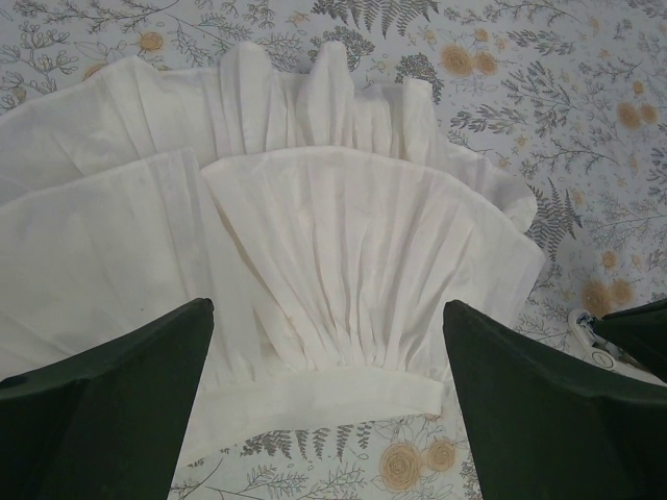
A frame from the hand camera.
Quick one: pixel (217, 426) or pixel (400, 49), which is farther out from the camera?
My answer is pixel (400, 49).

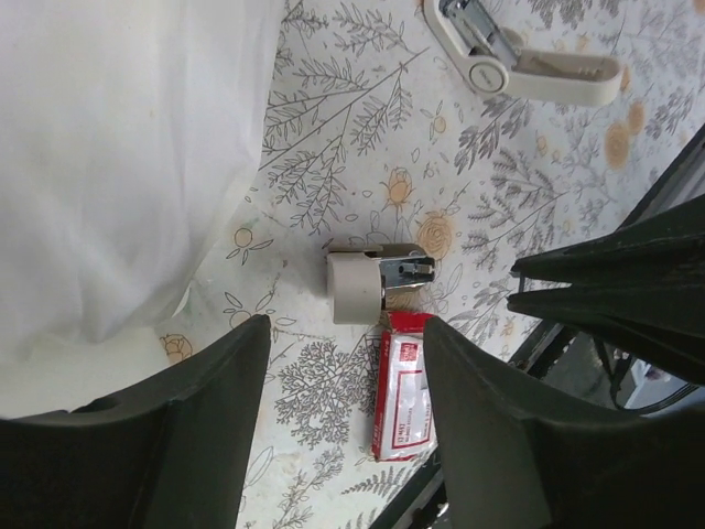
Quick one: pixel (20, 100) or pixel (524, 300), which is farther out from the camera?
My answer is pixel (524, 300).

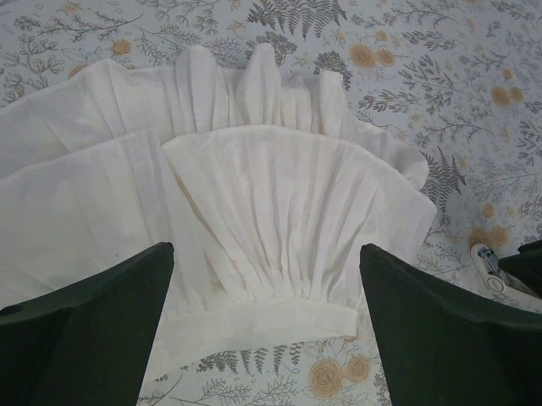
Quick one: pixel (102, 367) or pixel (263, 167), which is farther out from the camera?
My answer is pixel (263, 167).

